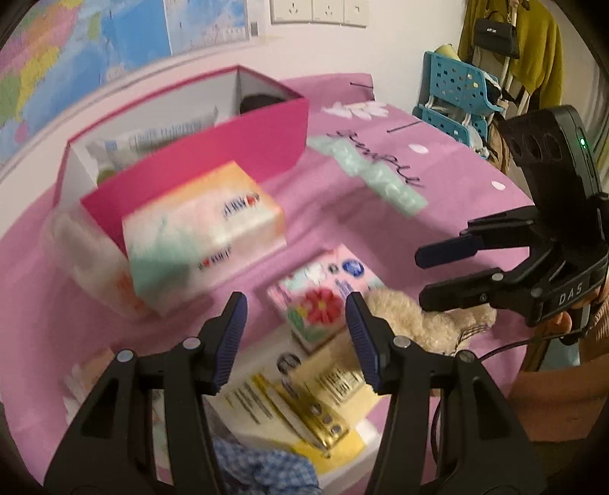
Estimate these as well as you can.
Input: How far is the small pink flower-printed tissue pack at (324, 293) from me, looking through this camera in cm? Tell me briefly.
Output: Around 15.9 cm.
Input: What depth does the camera see the point at (433, 145) at in cm? Tell me briefly.
Output: Roughly 32.5 cm.
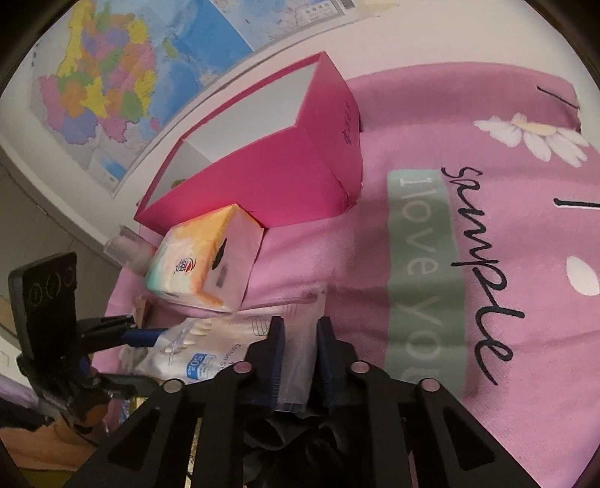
Input: How far is the magenta box at (278, 165) from me, looking through this camera in cm? Tell me briefly.
Output: Around 14.6 cm.
Input: What depth does the camera see the tissue pack at (203, 270) at in cm? Tell me briefly.
Output: Roughly 16.5 cm.
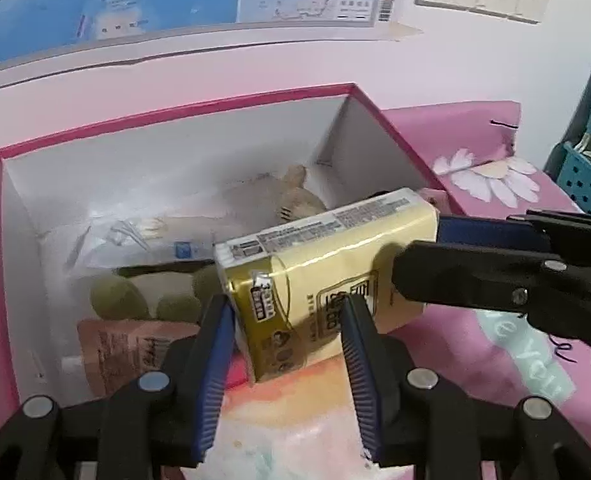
Input: How far is the pink box at (13, 255) from me, looking through this camera in cm? Tell me briefly.
Output: Around 19.0 cm.
Input: What depth does the camera see the point at (119, 142) at in cm? Tell me briefly.
Output: Roughly 24.4 cm.
